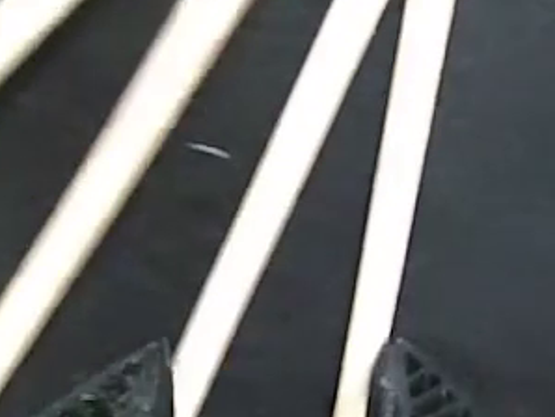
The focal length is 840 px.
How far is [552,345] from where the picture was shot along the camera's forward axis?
13.0cm

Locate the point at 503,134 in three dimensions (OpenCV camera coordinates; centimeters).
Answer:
(3.2, -1.0, 12.2)

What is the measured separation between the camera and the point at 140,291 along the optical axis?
0.410 feet

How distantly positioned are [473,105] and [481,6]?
0.043 ft

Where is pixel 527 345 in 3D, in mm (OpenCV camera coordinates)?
(38, 21, 130)

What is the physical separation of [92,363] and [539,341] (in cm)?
6.8

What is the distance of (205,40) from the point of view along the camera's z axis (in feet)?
0.379

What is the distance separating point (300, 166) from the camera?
121mm

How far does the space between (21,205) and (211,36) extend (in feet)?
0.120

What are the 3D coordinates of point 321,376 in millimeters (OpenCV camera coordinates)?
(7, 26, 130)

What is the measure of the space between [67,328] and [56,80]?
0.122ft

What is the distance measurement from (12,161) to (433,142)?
60mm

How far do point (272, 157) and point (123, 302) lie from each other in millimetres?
31

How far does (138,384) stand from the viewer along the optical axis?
0.119m

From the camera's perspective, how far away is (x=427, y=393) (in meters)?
0.113

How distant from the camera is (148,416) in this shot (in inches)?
4.57

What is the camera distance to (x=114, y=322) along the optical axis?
126mm

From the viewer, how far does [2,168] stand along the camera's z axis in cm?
12.0
